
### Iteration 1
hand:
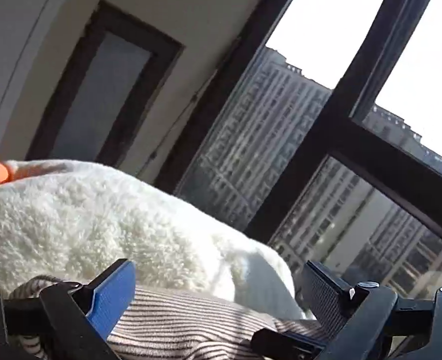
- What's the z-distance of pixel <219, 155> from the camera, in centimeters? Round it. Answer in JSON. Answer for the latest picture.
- {"result_cm": 177}

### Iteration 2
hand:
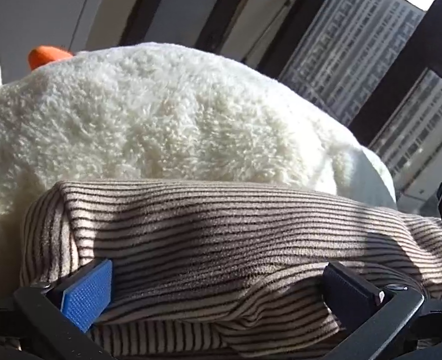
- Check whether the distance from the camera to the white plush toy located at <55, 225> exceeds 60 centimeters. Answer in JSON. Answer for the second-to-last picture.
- {"result": false}

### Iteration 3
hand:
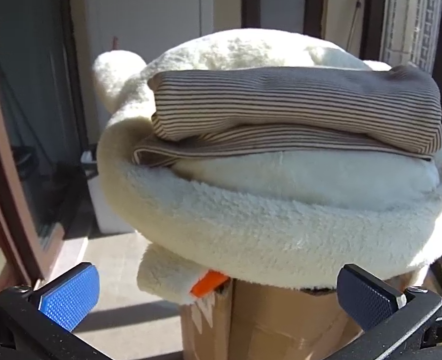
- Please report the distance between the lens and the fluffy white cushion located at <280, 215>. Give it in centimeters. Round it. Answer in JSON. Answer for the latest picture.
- {"result_cm": 28}
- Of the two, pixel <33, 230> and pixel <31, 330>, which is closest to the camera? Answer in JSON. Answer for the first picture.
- {"result": "pixel <31, 330>"}
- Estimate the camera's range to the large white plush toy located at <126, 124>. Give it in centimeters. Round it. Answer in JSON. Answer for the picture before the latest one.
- {"result_cm": 21}
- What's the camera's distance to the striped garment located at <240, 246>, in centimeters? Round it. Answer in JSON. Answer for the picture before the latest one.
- {"result_cm": 15}
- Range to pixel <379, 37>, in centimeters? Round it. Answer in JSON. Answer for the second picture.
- {"result_cm": 125}
